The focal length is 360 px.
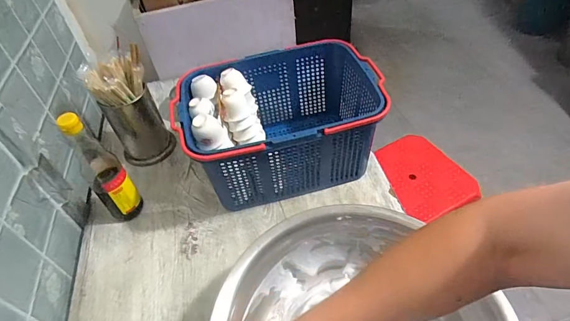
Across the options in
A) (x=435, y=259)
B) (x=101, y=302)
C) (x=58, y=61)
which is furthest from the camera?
(x=58, y=61)

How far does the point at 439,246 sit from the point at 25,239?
575 millimetres

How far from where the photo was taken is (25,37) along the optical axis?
674mm

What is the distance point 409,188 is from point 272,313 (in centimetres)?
62.8

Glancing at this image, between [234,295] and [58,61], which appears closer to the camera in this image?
[234,295]

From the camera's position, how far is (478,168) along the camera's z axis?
1.689 meters

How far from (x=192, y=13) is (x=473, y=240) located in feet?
2.799

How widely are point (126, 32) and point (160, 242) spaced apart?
572mm

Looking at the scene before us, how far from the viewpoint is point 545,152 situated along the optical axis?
166.9cm

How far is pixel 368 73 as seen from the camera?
650 millimetres

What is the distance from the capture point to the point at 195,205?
706 mm

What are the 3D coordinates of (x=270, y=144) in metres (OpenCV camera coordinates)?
(-0.021, -0.025, 0.547)

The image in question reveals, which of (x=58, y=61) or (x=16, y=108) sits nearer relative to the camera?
(x=16, y=108)

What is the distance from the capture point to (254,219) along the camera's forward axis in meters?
0.674

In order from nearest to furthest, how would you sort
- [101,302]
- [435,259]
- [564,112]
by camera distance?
[435,259], [101,302], [564,112]

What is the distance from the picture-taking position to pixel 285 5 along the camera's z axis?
3.157 ft

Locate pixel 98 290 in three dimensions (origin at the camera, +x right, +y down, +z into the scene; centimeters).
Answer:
(-31.3, 21.7, 60.2)

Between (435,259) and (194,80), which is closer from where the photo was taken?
(435,259)

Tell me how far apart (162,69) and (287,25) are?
0.368 meters

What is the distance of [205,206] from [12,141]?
325 mm

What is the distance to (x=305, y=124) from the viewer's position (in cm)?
82.9

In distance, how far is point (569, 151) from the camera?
1.671 metres

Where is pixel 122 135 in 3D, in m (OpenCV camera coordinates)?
(-0.336, -0.052, 0.741)
